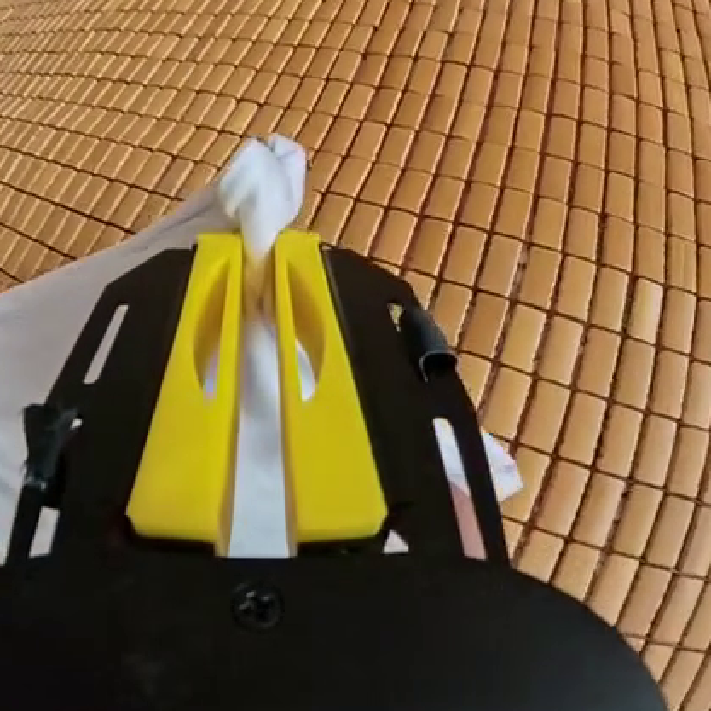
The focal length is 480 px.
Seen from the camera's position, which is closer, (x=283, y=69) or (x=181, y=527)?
(x=181, y=527)

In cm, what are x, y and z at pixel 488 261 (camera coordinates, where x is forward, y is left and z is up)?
(30.3, -8.7, 5.7)

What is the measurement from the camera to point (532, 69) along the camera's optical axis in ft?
1.126

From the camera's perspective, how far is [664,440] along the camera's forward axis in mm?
262

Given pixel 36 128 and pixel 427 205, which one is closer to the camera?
pixel 427 205

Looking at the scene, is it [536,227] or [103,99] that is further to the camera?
[103,99]

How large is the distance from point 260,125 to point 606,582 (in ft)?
1.354

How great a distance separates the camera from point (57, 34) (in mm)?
460

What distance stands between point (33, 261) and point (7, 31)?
20.26 inches

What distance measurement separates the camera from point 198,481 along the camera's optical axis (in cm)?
6.7

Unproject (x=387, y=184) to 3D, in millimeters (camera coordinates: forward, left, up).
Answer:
(331, -26, 121)

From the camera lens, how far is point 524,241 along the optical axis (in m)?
0.304

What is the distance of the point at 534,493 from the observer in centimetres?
26.7

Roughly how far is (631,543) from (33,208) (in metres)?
0.539

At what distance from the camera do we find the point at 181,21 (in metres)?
0.425

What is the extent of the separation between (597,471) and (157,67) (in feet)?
1.729

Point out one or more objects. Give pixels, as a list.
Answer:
- shirt (2, 369)
- small knot (265, 184)

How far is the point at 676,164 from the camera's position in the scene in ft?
1.004
